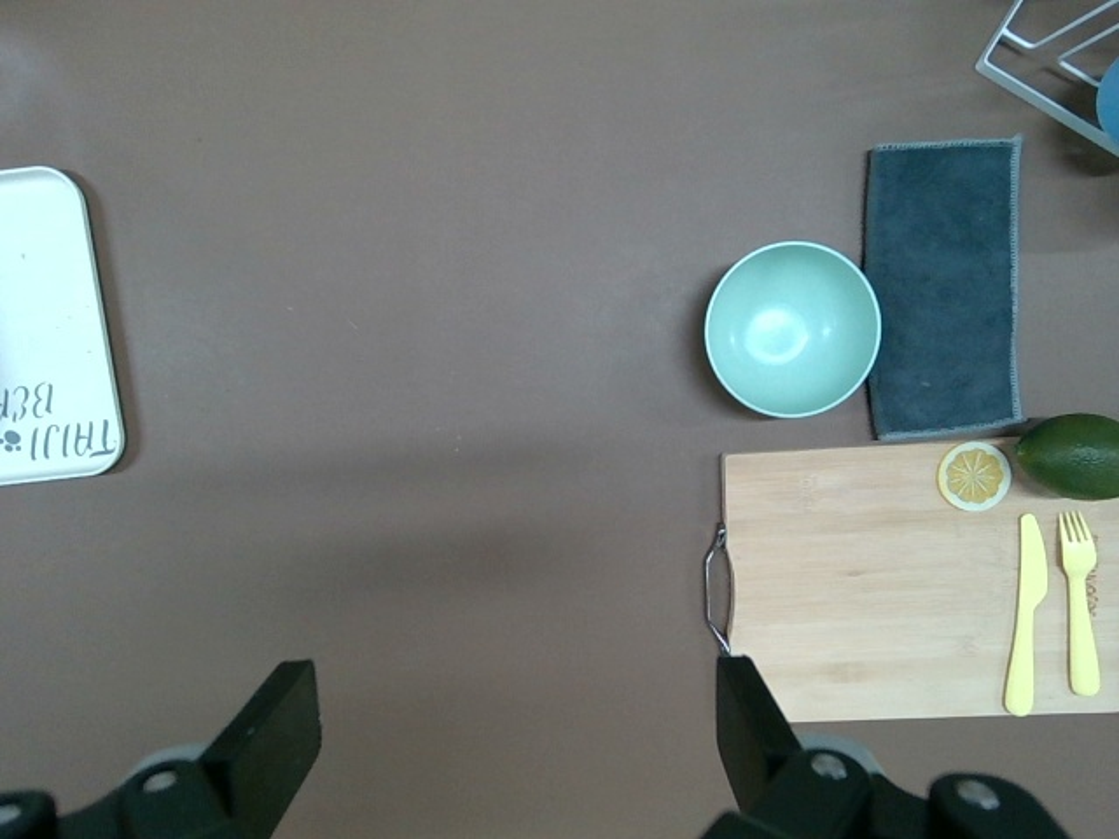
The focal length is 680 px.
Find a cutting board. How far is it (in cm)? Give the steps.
Pixel: (876, 593)
Edge pixels: (919, 444), (926, 717)
Size in pixels = √((926 - 919)² + (717 - 444)²) = 273 px
True size ≈ 23.6 cm
Depth = focal length · true size / size in pixels = 680 · 23.6 / 273 = 58.8 cm
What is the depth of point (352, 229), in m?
0.57
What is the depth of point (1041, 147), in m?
0.55
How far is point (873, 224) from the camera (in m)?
0.55
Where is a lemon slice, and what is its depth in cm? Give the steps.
Pixel: (973, 472)
Edge pixels: (938, 476), (1009, 476)
Size in pixels = 1009 - 938 = 71 px
True size ≈ 5.9 cm
Depth = focal length · true size / size in pixels = 680 · 5.9 / 71 = 56.5 cm
